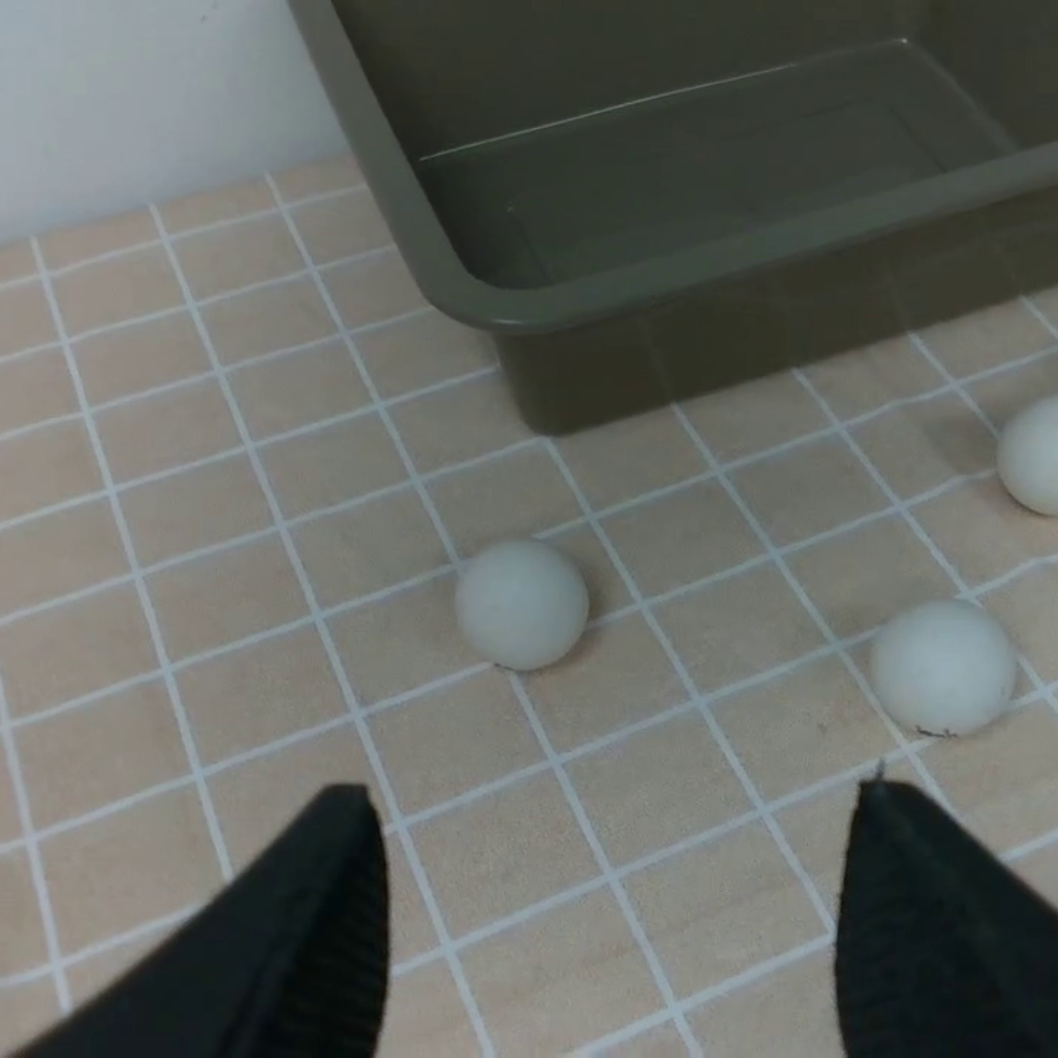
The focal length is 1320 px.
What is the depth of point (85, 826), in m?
0.38
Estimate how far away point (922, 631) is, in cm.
37.2
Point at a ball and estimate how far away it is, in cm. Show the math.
Position in the image: (523, 604)
Endpoints: (457, 621), (585, 589)
Span in pixels = sqrt((585 - 457)^2 + (621 - 589)^2) = 132 px
True span ≈ 3.9 cm
Distance = focal length * true span / span in pixels = 1320 * 3.9 / 132 = 39.0 cm
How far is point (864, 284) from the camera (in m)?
0.45
